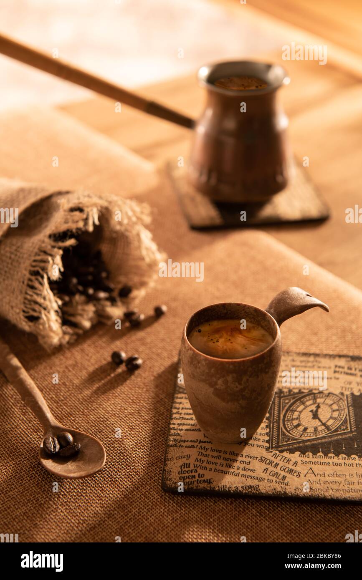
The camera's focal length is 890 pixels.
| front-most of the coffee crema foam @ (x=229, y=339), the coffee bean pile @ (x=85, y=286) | The coffee crema foam. |
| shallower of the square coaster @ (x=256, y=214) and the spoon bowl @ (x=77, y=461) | The spoon bowl. |
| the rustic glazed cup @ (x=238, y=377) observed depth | 0.463 meters. |
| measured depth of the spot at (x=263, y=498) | 0.479 meters. |
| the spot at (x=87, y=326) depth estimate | 0.602 meters. |
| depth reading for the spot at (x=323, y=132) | 0.912 meters. |
